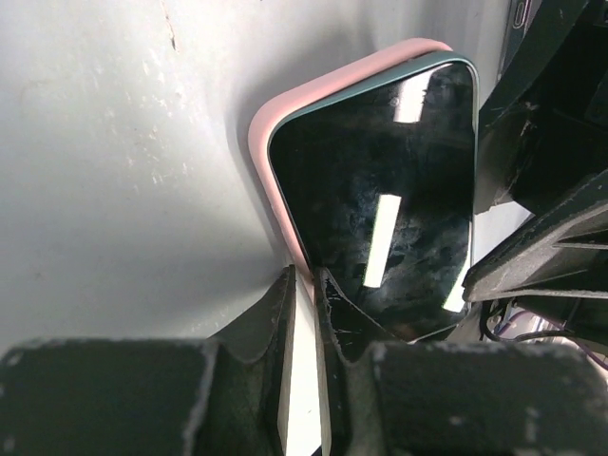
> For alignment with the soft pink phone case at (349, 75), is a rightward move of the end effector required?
Yes.
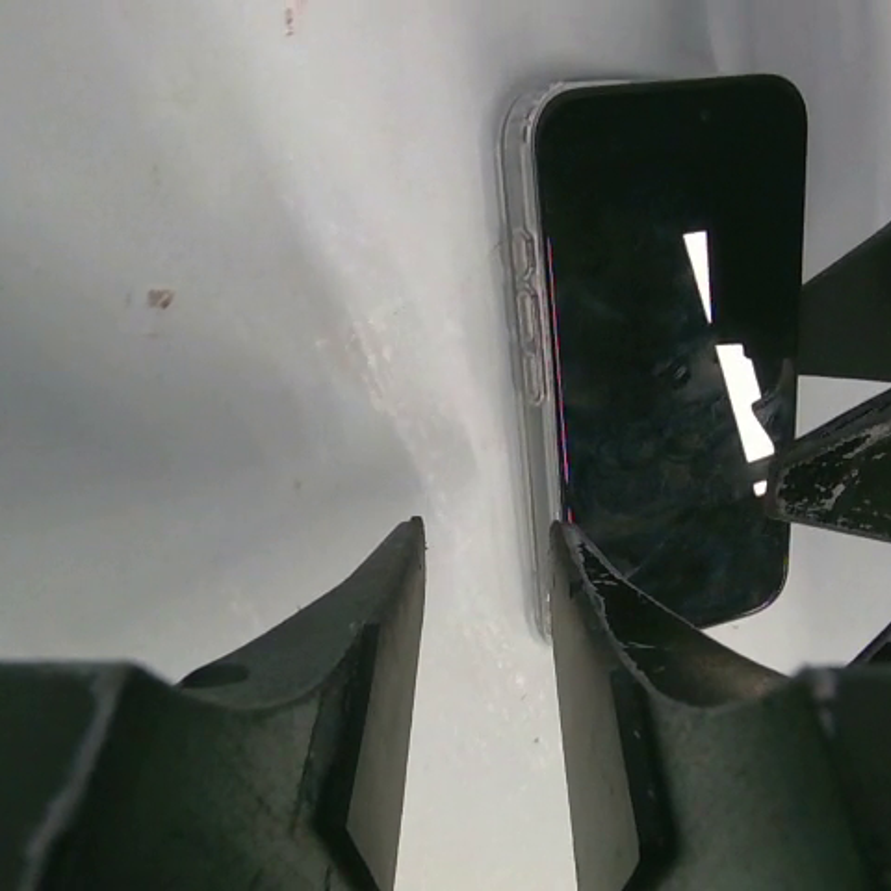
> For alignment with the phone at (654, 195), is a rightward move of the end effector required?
Yes.
